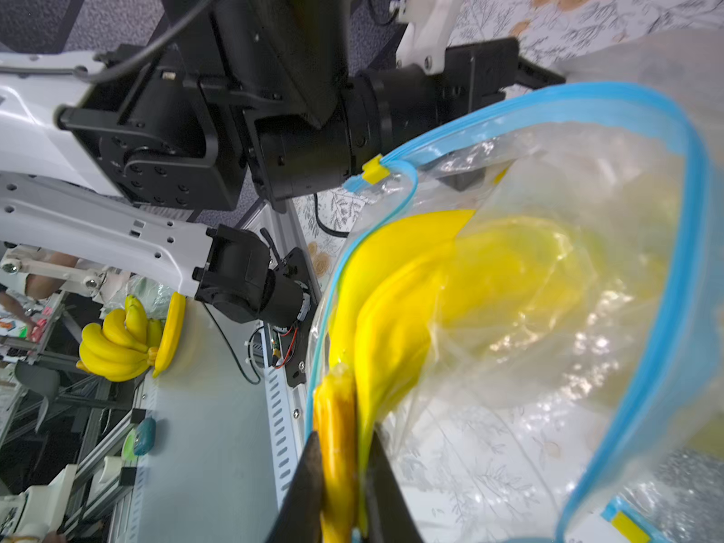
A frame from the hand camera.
Please tell me the depth of the spot at (516, 29) as seen from the camera. Answer: Relative to the camera, the spot at (516, 29) sits at a depth of 14.6 in.
Give me the direct distance from the spot at (242, 435) to the spot at (516, 29). Answer: Going straight from the spot at (242, 435) to the spot at (516, 29) covers 22.5 in.
What's nearer the camera in this picture, the spot at (26, 376) or the spot at (192, 342)? Answer: In this photo, of the spot at (26, 376) and the spot at (192, 342), the one closer to the camera is the spot at (192, 342).
Which of these two is further from the camera: the spot at (242, 435), the spot at (432, 54)? Answer: When the spot at (242, 435) and the spot at (432, 54) are compared by camera distance, the farther is the spot at (242, 435).
Tell me if the spot at (420, 66) is beyond 10 in from the camera. True or false? Answer: False.
What is the distance between the camera and the spot at (102, 139)? Answer: Measured from the camera, the spot at (102, 139) is 5.8 in away.
